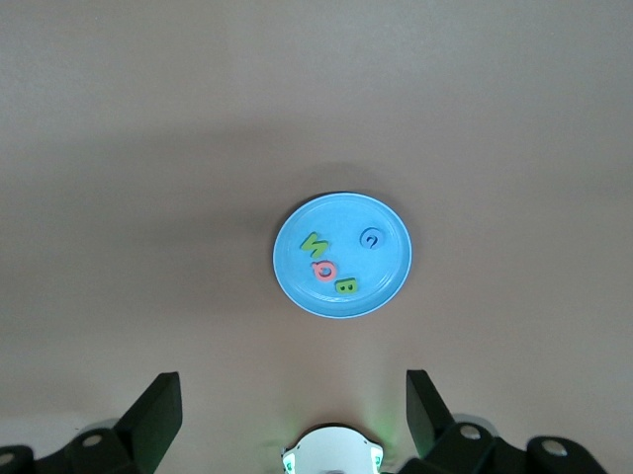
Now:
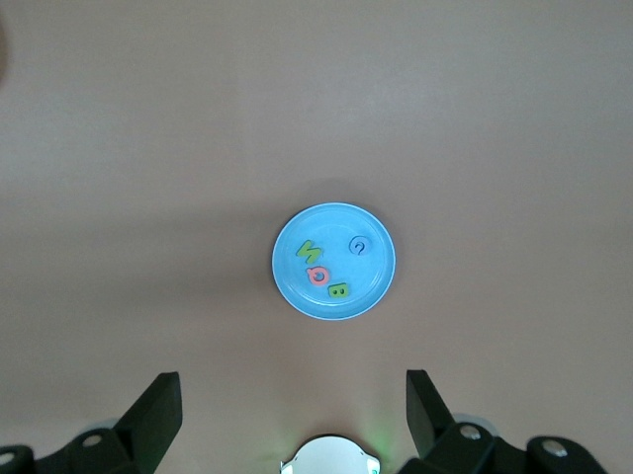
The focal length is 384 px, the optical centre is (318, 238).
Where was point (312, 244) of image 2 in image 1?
[318, 237]
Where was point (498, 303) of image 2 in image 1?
[518, 298]
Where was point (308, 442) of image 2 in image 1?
[310, 432]
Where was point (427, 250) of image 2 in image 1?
[447, 243]
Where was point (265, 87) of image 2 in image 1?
[263, 51]
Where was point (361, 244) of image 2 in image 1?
[373, 237]
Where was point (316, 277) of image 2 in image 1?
[321, 273]
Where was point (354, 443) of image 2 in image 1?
[358, 432]
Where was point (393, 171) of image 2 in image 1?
[413, 155]
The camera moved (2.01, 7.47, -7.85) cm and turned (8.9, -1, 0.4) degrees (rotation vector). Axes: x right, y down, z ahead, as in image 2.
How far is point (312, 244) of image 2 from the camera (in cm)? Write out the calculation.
Match in image 1: (318, 237)
Lens distortion: small
With the camera's turn undone = (318, 237) rotated by (-8.9, 1, -0.4) degrees = (325, 297)
Shift in y = 297 − 244 = 53 px
Pixels from centre = 297 − 238 = 59 px
Depth = (focal length × move down − pixels from centre × move ahead) / shift = (384 × 7.47 − 59 × (-7.85)) / 53 = (2868.48 − (-463.15)) / 53 = 3331.63 / 53 = 62.9 cm
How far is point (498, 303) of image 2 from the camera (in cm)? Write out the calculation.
Match in image 1: (518, 298)
Lens distortion: small
With the camera's turn undone = (518, 298) rotated by (-8.9, 1, -0.4) degrees = (535, 361)
Shift in y = 361 − 303 = 58 px
Pixels from centre = 361 − 238 = 123 px
Depth = (focal length × move down − pixels from centre × move ahead) / shift = (384 × 7.47 − 123 × (-7.85)) / 58 = (2868.48 − (-965.55)) / 58 = 3834.03 / 58 = 66.1 cm
